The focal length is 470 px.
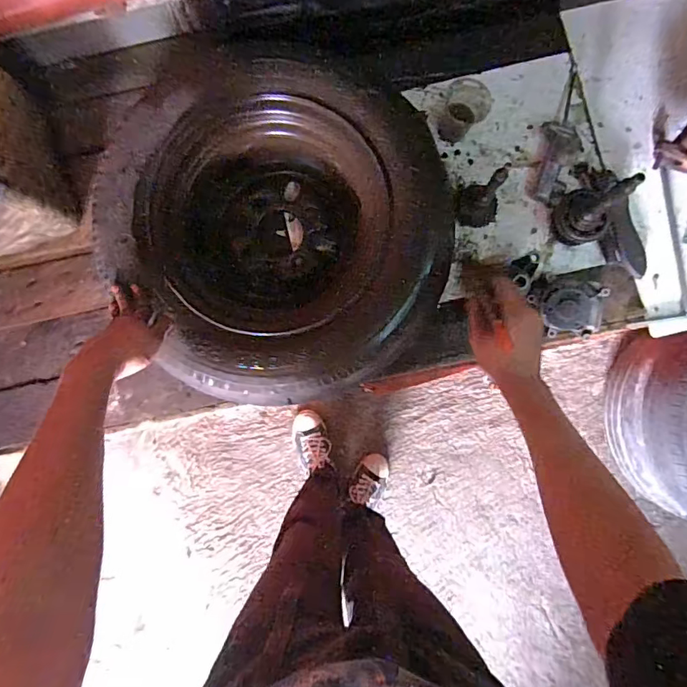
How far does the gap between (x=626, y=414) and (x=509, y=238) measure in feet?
2.458

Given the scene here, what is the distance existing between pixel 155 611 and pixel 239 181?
140.7 cm

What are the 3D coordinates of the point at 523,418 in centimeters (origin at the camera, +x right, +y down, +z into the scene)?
(19.6, 8.2, 51.6)

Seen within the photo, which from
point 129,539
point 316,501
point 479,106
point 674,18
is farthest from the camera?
point 129,539

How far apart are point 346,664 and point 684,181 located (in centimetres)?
84.0

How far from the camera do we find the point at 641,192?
2.507 feet

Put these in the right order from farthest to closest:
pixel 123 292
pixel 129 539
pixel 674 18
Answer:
pixel 129 539 → pixel 674 18 → pixel 123 292

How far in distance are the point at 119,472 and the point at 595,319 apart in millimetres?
1333

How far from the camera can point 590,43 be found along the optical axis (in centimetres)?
78.1

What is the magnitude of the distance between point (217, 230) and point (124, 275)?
0.532ft

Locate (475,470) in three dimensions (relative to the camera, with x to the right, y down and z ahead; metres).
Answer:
(0.386, 0.373, 1.390)

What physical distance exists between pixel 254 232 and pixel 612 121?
615mm

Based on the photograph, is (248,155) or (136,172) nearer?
(136,172)

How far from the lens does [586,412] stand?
1371 millimetres

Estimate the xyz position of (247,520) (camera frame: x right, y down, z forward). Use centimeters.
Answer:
(-27.9, 51.8, 138.6)

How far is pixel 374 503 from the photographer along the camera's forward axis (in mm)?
1349

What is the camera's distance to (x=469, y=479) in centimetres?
139.2

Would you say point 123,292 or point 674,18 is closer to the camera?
point 123,292

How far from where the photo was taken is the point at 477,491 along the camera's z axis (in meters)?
1.390

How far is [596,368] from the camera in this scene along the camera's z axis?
1373 millimetres

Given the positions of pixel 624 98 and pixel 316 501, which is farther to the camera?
pixel 316 501

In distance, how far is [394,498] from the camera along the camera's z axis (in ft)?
4.509

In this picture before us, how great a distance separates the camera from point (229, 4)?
1.943 feet
